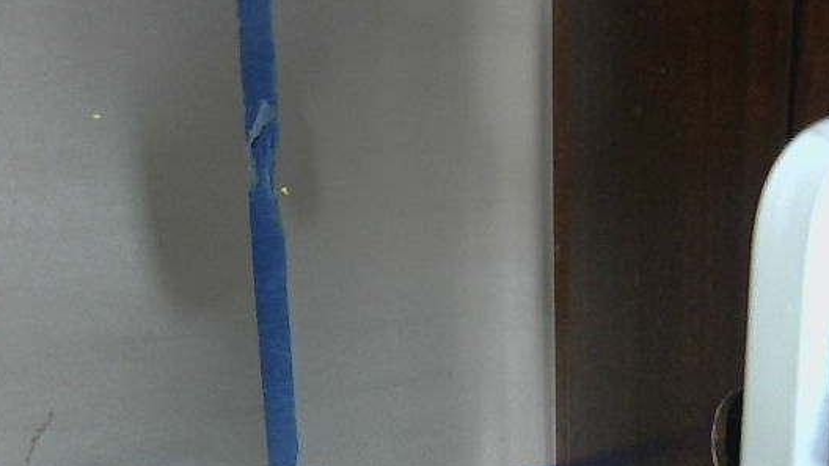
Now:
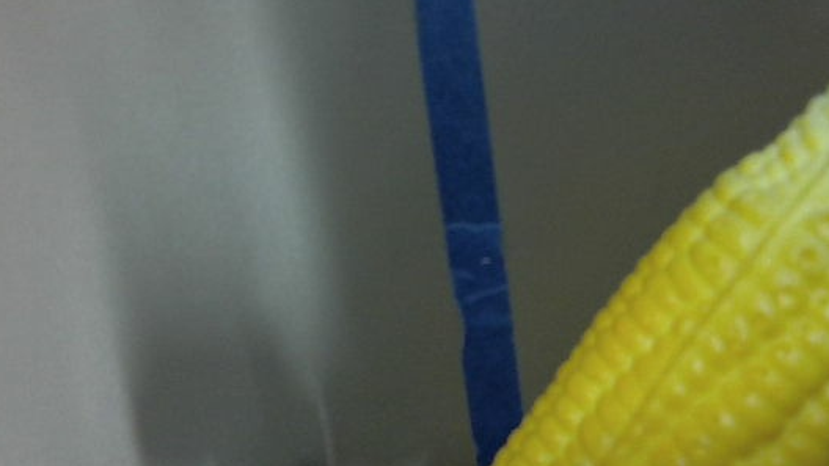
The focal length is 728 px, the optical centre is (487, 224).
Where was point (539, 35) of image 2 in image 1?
out of view
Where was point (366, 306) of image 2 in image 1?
out of view
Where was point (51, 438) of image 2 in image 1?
out of view
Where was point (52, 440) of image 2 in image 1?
out of view
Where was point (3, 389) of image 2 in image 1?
out of view
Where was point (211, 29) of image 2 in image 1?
out of view
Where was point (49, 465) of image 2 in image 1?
out of view
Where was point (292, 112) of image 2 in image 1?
out of view
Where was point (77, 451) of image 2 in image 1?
out of view
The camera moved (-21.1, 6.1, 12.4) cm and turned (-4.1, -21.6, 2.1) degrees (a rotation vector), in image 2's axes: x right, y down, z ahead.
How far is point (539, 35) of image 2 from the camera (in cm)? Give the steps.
In image 1: out of view, so can't triangulate
Depth by eye ≈ 12.4 cm
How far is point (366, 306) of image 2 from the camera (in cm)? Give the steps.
In image 1: out of view, so can't triangulate
Depth by eye ≈ 13.5 cm
